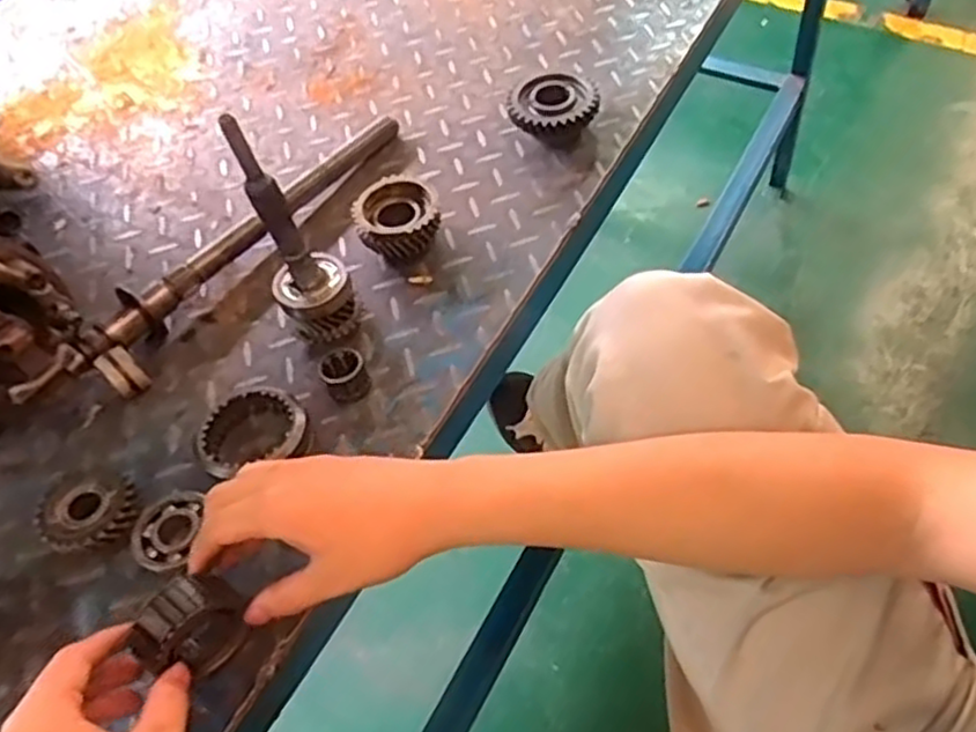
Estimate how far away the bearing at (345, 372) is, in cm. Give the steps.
Endpoints: (345, 347), (345, 404)
Real span: about 4.0 cm
Span in the image = 404 - 347 = 57 px
Focal length: about 770 px
Distance from the camera = focal length * real span / span in the image = 770 * 4.0 / 57 = 54.0 cm
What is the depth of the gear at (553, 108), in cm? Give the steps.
Endpoints: (505, 107), (599, 107)
Real span: about 8.3 cm
Span in the image = 599 - 505 = 94 px
Distance from the camera = focal length * real span / span in the image = 770 * 8.3 / 94 = 68.0 cm
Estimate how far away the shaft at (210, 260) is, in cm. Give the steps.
Endpoints: (9, 398), (397, 123)
Real span: about 37.0 cm
Span in the image = sqrt((397 - 9)^2 + (398 - 123)^2) = 476 px
Distance from the camera = focal length * real span / span in the image = 770 * 37.0 / 476 = 59.9 cm
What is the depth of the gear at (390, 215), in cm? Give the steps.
Endpoints: (395, 174), (395, 266)
Real span: about 7.2 cm
Span in the image = 266 - 174 = 92 px
Distance from the camera = focal length * real span / span in the image = 770 * 7.2 / 92 = 60.3 cm
